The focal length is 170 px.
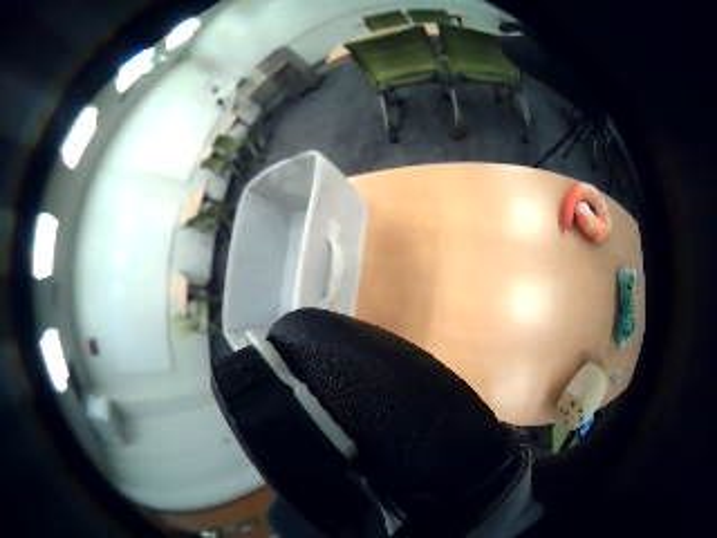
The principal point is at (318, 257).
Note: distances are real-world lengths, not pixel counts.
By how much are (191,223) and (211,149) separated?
1248mm

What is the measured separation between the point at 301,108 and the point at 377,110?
140.1cm

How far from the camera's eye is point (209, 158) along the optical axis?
2.248 metres

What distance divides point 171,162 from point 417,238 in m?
3.434

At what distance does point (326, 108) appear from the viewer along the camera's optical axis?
5.632 feet

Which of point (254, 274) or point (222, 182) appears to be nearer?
point (254, 274)

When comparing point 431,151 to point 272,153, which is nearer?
point 431,151

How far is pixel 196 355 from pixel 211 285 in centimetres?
124.7

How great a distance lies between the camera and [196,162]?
7.657 ft

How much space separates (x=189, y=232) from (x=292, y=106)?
264.3 centimetres

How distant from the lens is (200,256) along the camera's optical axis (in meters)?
2.492

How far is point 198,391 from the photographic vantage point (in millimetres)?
2128

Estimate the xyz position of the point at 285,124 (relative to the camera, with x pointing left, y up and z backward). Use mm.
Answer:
(501, 2019, -2188)

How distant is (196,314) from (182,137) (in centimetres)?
293.1

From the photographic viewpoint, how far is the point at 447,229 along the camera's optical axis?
0.820 feet

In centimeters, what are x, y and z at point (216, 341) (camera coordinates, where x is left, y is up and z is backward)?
(159.2, -131.2, -227.8)

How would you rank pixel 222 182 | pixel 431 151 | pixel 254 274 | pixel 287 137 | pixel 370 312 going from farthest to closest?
pixel 222 182, pixel 287 137, pixel 431 151, pixel 254 274, pixel 370 312

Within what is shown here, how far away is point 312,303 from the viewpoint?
0.238 m

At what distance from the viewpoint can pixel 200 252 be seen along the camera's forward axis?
2486mm

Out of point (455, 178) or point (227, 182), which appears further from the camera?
point (227, 182)

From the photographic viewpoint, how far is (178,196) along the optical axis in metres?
2.172

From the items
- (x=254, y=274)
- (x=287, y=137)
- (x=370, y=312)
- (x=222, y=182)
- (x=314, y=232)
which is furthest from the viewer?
(x=222, y=182)

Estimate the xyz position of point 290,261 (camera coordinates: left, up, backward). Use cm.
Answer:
(7.3, -0.9, -44.3)
